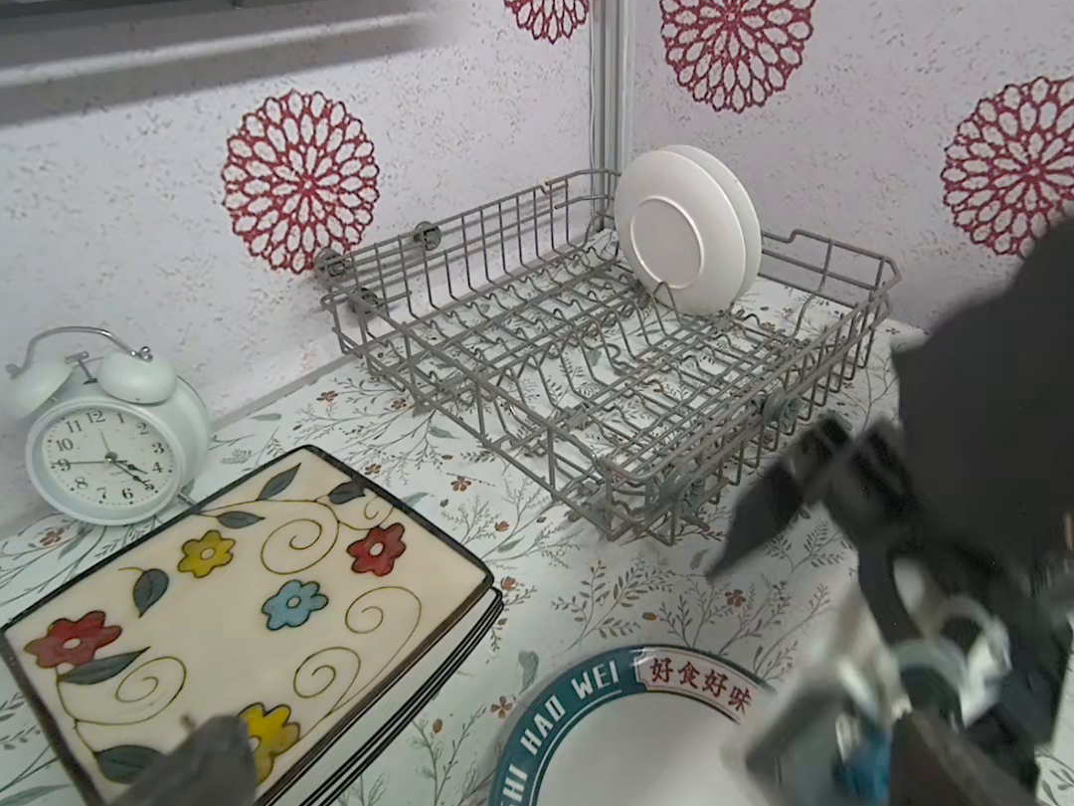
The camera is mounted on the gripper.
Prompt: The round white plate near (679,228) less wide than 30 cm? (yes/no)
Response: Yes

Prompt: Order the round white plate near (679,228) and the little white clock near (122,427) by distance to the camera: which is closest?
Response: The little white clock is closer.

